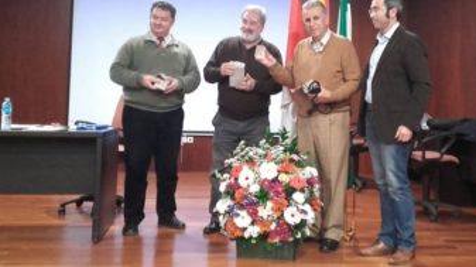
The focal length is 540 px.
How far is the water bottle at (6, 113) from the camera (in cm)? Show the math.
Endpoints: (7, 96), (5, 130)
True size ~ 20.0 cm
Size in pixels = sqrt((7 - 5)**2 + (130 - 96)**2) = 34 px
Depth = focal length * true size / size in pixels = 540 * 20.0 / 34 = 317.6 cm
